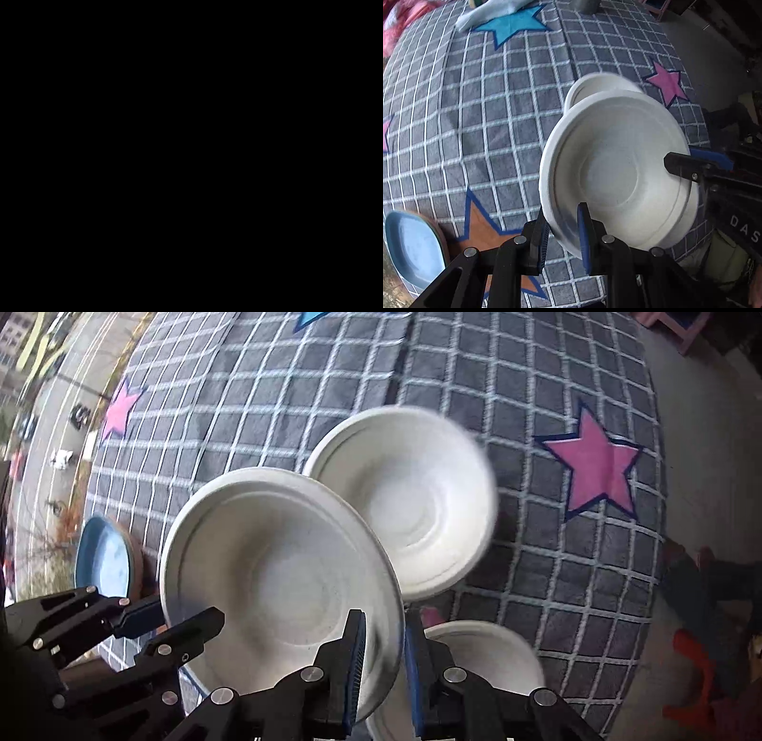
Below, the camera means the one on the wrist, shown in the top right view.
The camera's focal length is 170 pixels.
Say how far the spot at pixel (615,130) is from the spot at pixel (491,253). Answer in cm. 11.9 cm
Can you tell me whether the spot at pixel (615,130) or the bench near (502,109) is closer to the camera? The spot at pixel (615,130) is nearer.
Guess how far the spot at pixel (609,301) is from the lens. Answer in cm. Maybe 3.8 cm.
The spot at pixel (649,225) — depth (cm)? About 12.5 cm.
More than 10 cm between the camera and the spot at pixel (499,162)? Yes
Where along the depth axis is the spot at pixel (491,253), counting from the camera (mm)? Somewhere near 61 mm.
